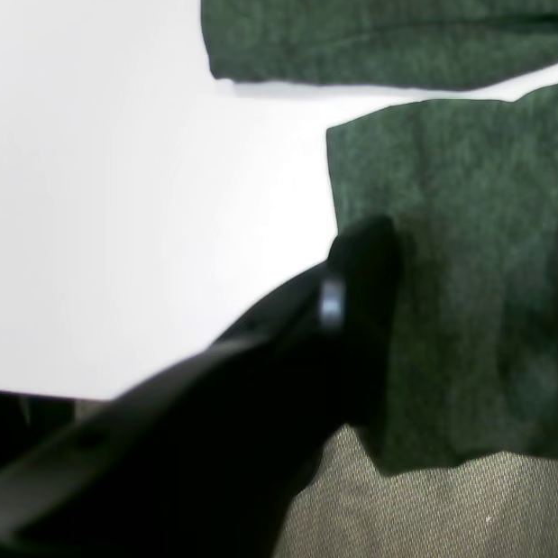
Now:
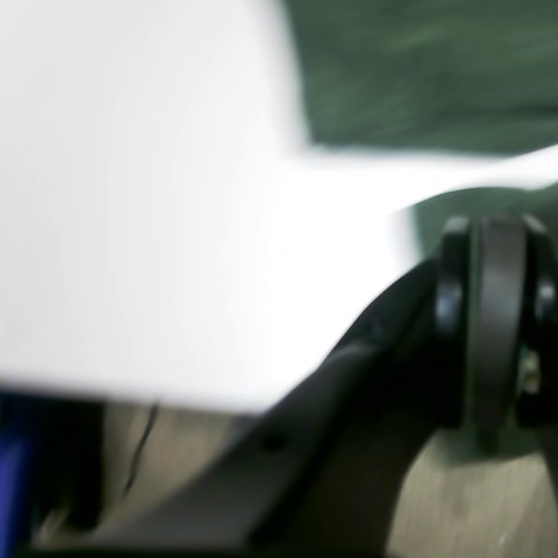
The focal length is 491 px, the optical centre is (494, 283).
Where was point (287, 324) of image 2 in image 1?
[205, 289]
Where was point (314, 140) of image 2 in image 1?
[229, 65]
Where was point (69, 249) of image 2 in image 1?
out of view
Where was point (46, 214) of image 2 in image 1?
out of view
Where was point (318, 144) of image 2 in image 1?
[236, 66]
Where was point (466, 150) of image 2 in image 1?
[419, 73]
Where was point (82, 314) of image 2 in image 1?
out of view
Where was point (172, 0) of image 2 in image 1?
out of view
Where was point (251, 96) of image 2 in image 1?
[151, 5]
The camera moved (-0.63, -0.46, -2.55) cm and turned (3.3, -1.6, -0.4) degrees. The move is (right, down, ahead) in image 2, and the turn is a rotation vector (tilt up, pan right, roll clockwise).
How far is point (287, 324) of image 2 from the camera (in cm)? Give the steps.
Match in image 1: (205, 289)
Lens distortion: small
Without the rotation = (205, 289) rotated by (-3.3, 1.6, 0.4) degrees = (222, 315)
Shift in x = 222 - 287 = -65 px
Pixels from centre = 222 - 494 = -272 px
Depth = (focal length * move right - pixels from centre * move ahead) / shift = (491 * (-0.63) - (-272) * (-2.55)) / (-65) = (-309.33 - 693.6) / (-65) = -1002.93 / (-65) = 15.4 cm
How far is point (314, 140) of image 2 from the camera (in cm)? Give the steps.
Match in image 1: (229, 65)
Lens distortion: small
Without the rotation = (229, 65) rotated by (-3.3, 1.6, 0.4) degrees = (254, 99)
Shift in x = 254 - 314 = -60 px
Pixels from centre = 254 - 494 = -240 px
Depth = (focal length * move right - pixels from centre * move ahead) / shift = (491 * (-0.63) - (-240) * (-2.55)) / (-60) = (-309.33 - 612) / (-60) = -921.33 / (-60) = 15.4 cm
